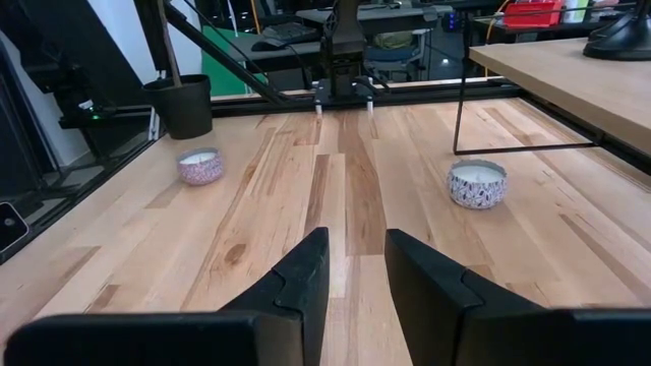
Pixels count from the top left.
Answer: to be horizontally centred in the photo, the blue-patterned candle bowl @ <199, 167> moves right.
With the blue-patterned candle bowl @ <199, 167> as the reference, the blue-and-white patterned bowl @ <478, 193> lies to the right in the picture.
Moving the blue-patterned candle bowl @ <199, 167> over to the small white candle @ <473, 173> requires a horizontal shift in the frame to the right.
